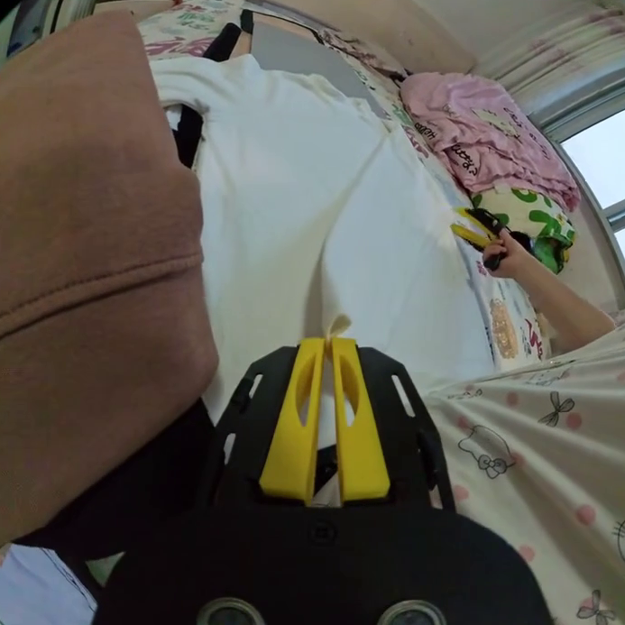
Query: Depth to the spot located at (488, 136), please. Report lengths in m. A rough figure will do.
Result: 0.69 m.
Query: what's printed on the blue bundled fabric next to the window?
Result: It's pink, not blue; dark lettering.
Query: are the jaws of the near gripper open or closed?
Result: nearly closed, pinching fabric
Query: what is distance of the green-patterned pillow located at (537, 222) to the camera
Report lengths in m. A rough figure will do.
Result: 0.67 m from the camera.
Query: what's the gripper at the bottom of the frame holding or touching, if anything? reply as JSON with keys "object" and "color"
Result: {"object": "fabric of a garment", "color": "white"}
